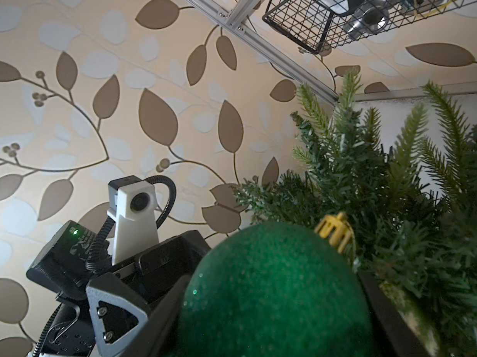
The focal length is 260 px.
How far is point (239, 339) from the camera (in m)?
0.068
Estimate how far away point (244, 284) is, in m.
0.075
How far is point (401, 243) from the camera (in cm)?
13.2
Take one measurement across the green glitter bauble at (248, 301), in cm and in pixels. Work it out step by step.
Physical size ≈ 5.6 cm
Edge pixels: (184, 301), (366, 301)
Size in pixels = 366 - 184 = 182 px
